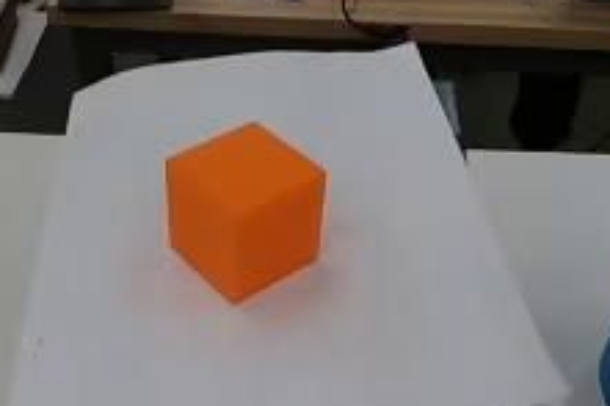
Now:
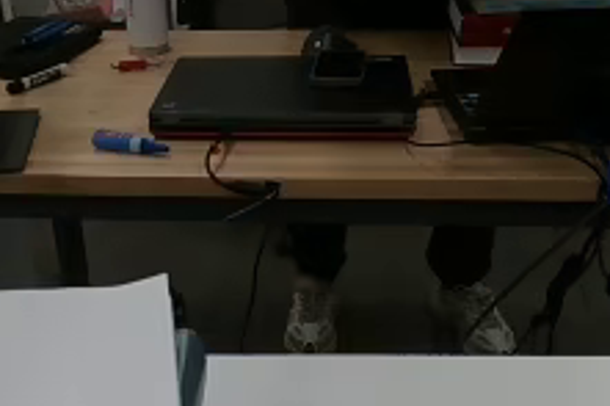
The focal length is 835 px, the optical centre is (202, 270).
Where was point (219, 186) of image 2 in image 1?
[353, 27]
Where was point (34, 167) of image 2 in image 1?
[179, 6]
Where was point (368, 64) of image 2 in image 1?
out of view
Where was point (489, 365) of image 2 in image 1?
out of view
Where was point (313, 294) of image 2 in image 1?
hidden
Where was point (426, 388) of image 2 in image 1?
[570, 176]
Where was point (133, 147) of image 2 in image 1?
out of view
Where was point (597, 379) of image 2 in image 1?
out of view
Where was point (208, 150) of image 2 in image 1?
out of view
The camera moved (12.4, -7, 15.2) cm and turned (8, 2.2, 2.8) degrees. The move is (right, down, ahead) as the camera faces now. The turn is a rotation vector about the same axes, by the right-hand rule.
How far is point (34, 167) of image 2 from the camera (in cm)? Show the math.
In image 1: (179, 6)
Lens distortion: small
Without the rotation = (179, 6) rotated by (-8, -2.2, -2.8) degrees = (138, 131)
Disparity in x = 138 − 34 = 104 px
Pixels from centre = 138 − 202 = -64 px
Depth = (focal length × move right − pixels from centre × move ahead) ÷ disparity = (835 × 12.4 − (-64) × 15.2) ÷ 104 = (10354 − (-972.8)) ÷ 104 = 11326.8 ÷ 104 = 108.9 cm
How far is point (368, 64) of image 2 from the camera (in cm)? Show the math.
In image 1: out of view, so can't triangulate
Estimated depth ≈ 119.7 cm
